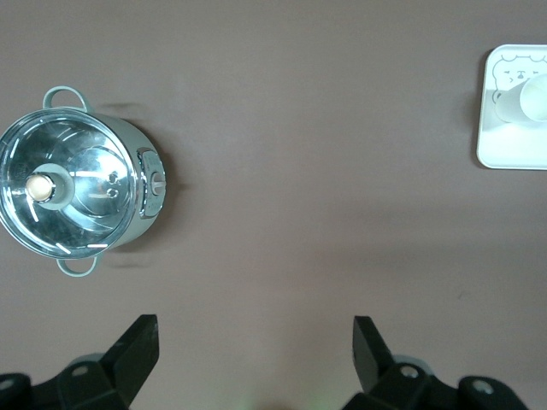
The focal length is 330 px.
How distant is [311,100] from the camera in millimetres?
623

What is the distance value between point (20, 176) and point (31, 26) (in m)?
0.303

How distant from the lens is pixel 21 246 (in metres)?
0.678

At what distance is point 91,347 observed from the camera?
2.305 feet

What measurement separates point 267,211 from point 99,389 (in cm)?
55.6

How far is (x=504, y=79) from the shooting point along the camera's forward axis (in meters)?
0.602

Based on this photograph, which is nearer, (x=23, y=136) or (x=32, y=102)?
(x=23, y=136)

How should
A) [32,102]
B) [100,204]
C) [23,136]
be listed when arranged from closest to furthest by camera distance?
[23,136]
[100,204]
[32,102]

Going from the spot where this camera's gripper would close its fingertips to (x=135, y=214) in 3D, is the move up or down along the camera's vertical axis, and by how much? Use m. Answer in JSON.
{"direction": "up", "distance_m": 0.052}

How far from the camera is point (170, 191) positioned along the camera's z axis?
65.4 centimetres

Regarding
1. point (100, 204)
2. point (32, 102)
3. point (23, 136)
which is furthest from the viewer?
point (32, 102)

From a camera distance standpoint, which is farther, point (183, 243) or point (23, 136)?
point (183, 243)

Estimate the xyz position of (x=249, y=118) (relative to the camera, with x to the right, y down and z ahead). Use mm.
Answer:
(-50, -172, 630)

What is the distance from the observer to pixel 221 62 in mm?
619

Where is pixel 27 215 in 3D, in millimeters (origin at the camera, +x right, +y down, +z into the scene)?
(-415, 12, 549)

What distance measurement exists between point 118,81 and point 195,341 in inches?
21.35

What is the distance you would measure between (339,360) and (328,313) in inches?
4.28

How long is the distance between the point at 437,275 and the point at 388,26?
0.485 metres

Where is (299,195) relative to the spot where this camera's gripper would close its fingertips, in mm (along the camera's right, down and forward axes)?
(56, -89, 483)

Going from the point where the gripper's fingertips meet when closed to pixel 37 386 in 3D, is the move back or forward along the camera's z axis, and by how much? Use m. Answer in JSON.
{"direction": "back", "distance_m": 0.059}

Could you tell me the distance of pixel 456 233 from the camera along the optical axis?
0.647 meters

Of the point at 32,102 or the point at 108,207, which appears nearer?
the point at 108,207

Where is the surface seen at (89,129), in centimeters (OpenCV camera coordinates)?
(-30.6, -13.0, 53.8)

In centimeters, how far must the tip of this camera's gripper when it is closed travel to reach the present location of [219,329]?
56.8

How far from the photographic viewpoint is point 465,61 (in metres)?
0.605

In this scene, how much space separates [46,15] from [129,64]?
17.5cm

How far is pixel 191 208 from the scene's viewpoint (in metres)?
0.657
